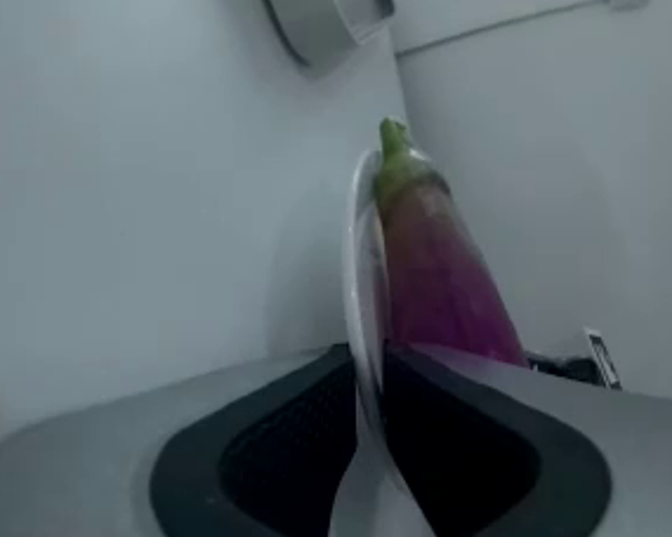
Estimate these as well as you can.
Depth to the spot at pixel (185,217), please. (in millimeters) 100 millimeters, roughly.
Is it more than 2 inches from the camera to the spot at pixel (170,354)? Yes
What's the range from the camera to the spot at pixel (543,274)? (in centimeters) It's 51.9 centimeters away.
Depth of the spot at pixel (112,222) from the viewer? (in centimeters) 7.8 centimeters or so.
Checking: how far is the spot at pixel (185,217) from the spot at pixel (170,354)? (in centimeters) I'd say 3.8 centimeters.
